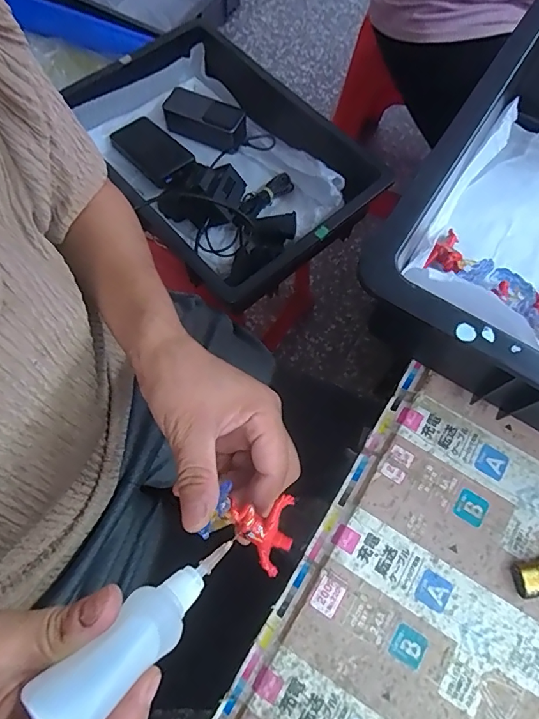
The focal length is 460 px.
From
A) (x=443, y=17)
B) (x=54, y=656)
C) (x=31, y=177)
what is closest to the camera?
(x=54, y=656)

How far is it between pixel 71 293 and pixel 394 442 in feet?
0.81

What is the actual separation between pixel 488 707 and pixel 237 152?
762mm

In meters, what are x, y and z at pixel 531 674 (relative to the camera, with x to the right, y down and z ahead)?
(0.159, 0.191, 0.278)

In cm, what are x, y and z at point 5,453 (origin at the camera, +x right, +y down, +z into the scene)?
(-17.1, 6.1, 29.7)

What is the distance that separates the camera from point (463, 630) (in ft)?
0.94

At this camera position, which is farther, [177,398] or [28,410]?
[28,410]

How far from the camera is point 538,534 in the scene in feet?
1.00

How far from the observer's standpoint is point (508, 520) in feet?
1.02

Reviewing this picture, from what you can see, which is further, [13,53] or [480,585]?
[480,585]

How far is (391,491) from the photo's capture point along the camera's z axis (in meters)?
0.32

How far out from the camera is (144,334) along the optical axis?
28.5cm

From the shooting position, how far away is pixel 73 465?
33.8cm

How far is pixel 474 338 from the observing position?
256 mm

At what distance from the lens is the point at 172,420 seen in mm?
260

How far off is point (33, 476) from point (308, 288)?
919 millimetres

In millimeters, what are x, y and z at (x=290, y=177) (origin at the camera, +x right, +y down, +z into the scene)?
(34, -289, 727)

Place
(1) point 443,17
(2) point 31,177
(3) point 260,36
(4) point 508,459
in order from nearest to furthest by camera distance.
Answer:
1. (2) point 31,177
2. (4) point 508,459
3. (1) point 443,17
4. (3) point 260,36

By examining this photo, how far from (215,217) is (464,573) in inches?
22.31

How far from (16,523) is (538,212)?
471mm

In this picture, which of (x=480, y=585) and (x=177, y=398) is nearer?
(x=177, y=398)

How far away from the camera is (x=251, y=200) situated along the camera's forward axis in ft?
2.28

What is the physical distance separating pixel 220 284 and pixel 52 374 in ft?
0.99
